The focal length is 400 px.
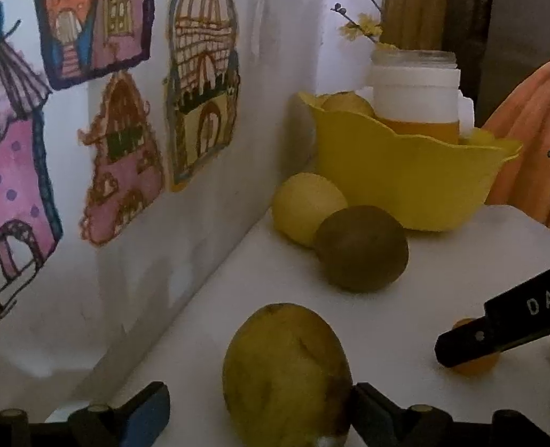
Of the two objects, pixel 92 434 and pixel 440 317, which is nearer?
pixel 92 434

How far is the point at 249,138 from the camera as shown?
10.47 inches

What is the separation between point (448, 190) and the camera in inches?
11.78

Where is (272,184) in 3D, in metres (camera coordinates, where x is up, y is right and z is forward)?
(0.034, -0.002, 0.344)

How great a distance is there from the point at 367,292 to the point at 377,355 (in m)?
0.058

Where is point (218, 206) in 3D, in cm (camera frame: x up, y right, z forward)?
(1.0, -3.3, 23.5)

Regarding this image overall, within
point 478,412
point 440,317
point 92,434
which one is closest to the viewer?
point 92,434

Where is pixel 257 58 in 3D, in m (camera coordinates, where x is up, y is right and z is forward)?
(0.113, -0.011, 0.252)

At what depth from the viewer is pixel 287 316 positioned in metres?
0.143

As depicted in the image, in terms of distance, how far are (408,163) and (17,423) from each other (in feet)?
0.938

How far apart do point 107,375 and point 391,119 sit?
0.290 meters

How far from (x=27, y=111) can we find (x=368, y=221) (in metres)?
0.203

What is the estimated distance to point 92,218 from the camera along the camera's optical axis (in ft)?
0.391

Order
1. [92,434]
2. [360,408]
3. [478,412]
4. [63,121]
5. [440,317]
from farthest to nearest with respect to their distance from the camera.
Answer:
[440,317]
[478,412]
[360,408]
[63,121]
[92,434]

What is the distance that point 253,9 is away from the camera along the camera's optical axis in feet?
0.743

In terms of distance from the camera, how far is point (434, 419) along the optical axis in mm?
86

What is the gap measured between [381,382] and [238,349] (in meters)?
0.090

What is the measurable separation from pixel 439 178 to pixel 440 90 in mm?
80

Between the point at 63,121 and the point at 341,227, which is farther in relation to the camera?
the point at 341,227

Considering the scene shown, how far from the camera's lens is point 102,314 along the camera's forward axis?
0.426 ft

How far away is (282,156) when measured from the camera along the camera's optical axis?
0.357 m

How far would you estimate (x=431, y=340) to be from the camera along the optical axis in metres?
0.217
